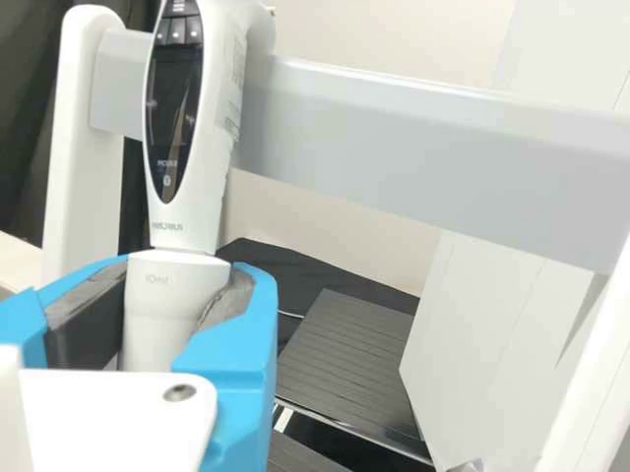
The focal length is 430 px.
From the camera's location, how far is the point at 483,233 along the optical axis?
0.162 metres

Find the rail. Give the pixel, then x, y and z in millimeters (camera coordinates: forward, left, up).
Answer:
[394, 138], at (170, -30, 39)

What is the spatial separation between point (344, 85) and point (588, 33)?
203 millimetres

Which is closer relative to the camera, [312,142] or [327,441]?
[312,142]

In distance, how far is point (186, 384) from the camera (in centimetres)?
6.9

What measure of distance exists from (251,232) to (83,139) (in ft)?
3.577

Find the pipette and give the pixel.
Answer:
(215, 118)

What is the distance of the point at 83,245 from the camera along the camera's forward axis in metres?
0.244

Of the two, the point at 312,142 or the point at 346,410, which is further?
the point at 346,410

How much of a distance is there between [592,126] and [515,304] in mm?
215

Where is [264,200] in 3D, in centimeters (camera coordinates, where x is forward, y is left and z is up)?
(124.4, 15.9, 10.4)

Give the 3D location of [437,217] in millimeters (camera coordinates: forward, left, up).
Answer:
(168, -46, 7)

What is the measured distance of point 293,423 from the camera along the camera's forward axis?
531mm

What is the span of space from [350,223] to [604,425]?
99.8 centimetres

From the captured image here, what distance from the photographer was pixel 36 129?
99.4cm

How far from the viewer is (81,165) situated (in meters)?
0.234

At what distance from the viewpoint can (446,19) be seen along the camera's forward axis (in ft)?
2.871

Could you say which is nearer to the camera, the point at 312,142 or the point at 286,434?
the point at 312,142

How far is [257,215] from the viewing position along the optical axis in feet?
4.212
